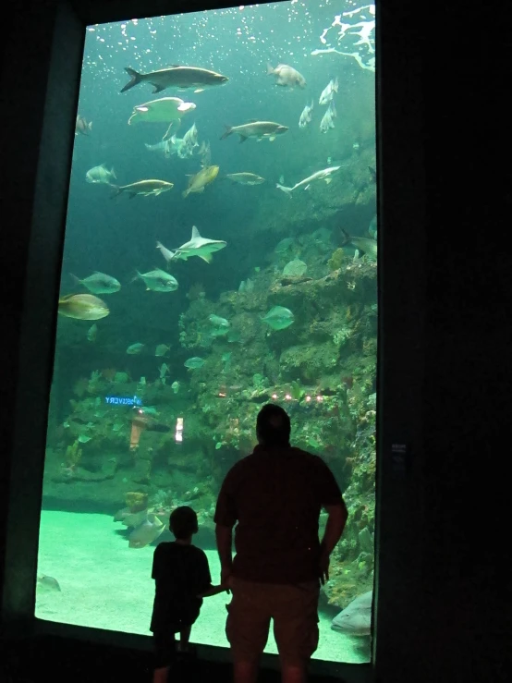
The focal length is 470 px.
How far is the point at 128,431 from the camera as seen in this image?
45.0ft

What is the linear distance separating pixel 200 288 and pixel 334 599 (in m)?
13.0

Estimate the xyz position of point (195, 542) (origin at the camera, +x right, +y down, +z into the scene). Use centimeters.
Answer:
(-122, 405, 946)

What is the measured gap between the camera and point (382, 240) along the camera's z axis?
2.41 metres

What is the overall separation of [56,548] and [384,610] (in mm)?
9651

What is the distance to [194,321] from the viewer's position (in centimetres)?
1545

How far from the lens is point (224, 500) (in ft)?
6.33

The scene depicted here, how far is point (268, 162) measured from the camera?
2631cm

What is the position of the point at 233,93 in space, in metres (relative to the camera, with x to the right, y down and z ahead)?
(-1.42, -15.54, 29.53)

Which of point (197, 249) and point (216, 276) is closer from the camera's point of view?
point (197, 249)

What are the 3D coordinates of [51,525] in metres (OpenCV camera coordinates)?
(-5.08, 4.56, 11.68)

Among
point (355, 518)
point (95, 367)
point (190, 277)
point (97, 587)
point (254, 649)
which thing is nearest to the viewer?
point (254, 649)

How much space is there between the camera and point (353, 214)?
1745cm

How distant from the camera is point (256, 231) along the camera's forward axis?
1972cm

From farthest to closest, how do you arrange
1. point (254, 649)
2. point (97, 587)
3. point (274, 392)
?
point (274, 392) > point (97, 587) > point (254, 649)

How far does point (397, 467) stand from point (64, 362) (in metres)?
16.2

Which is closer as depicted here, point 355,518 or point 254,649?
point 254,649

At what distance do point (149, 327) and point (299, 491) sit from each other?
1715 cm

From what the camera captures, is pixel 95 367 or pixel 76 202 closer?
pixel 95 367

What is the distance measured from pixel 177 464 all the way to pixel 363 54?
69.6ft

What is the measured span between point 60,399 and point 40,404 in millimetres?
14600

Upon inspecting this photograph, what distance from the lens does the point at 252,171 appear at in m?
27.5

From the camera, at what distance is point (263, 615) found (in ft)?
5.88
